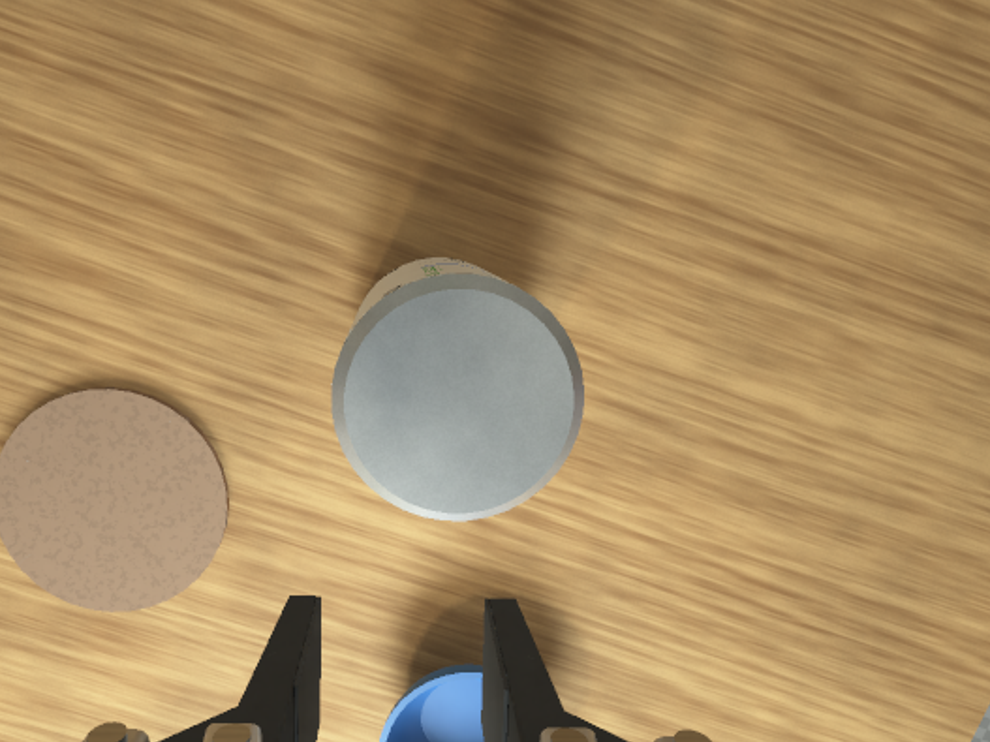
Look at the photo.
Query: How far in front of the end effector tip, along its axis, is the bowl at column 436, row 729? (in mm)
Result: 191 mm.
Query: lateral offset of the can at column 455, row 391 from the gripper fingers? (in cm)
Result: 1.5 cm to the right.
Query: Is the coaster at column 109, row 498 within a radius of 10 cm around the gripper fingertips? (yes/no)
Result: No.
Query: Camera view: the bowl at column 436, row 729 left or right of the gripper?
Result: Right.
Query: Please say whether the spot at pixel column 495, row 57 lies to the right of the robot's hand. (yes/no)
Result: Yes.
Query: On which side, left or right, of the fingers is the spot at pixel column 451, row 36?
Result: Right.
